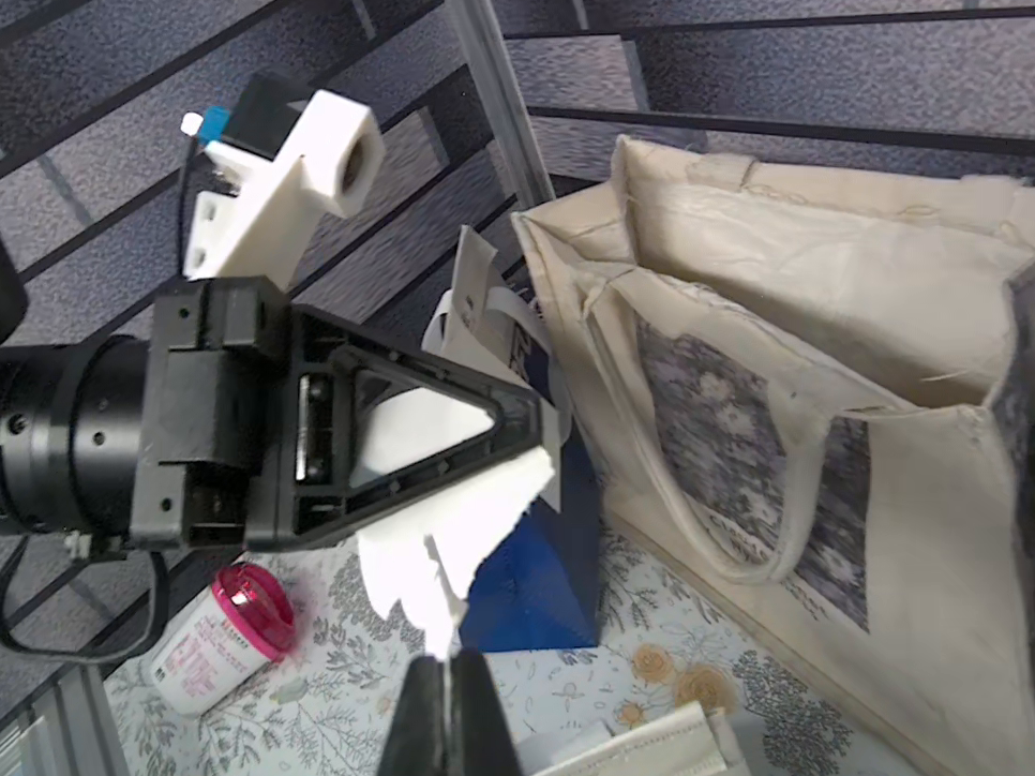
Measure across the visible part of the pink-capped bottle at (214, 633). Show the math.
Real size ≈ 8.2 cm
Edges: (187, 606), (254, 673)
Size in the image = √((254 - 187)² + (673 - 606)²) = 95 px
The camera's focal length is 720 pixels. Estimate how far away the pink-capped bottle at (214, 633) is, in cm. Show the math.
Depth = focal length × real size / size in the image = 720 × 8.2 / 95 = 62.1 cm
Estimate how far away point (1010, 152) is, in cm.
52.2
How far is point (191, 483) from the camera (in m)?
0.180
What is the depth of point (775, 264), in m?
0.506
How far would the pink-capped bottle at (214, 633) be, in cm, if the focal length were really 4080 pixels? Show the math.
Depth = focal length × real size / size in the image = 4080 × 8.2 / 95 = 352.2 cm
